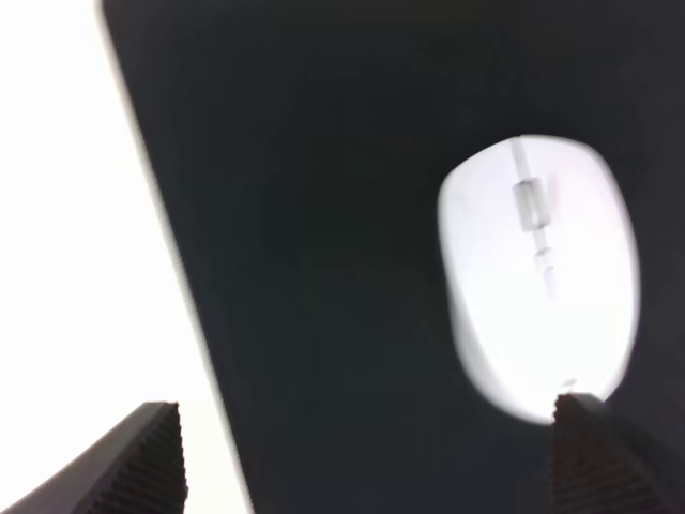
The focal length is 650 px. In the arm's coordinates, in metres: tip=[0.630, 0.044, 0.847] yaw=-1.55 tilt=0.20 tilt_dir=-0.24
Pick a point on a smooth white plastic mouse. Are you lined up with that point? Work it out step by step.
Smooth white plastic mouse: pixel (538, 240)
Going straight down, the gripper lands at: (339, 277)
Offset right in the image ≈ 0.067 m
Offset up in the image ≈ 0.017 m
Image right, in the arm's axes = (cos(yaw), sin(yaw)) = (cos(-1.55), sin(-1.55)) = (0.021, -1.000)
Image up, in the arm's axes = (-sin(yaw), cos(yaw)) = (1.000, 0.021)
Move = offset right * image right + offset up * image up = 0.067 * (0.021, -1.000) + 0.017 * (1.000, 0.021) = (0.018, -0.067) m
Target = tip + move = (0.630, 0.044) + (0.018, -0.067) = (0.648, -0.023) m
Distance to move = sqrt(0.018^2 + (-0.067)^2) = 0.069 m
Lined up (within 0.02 m)? 0.069 >= 0.02, so no
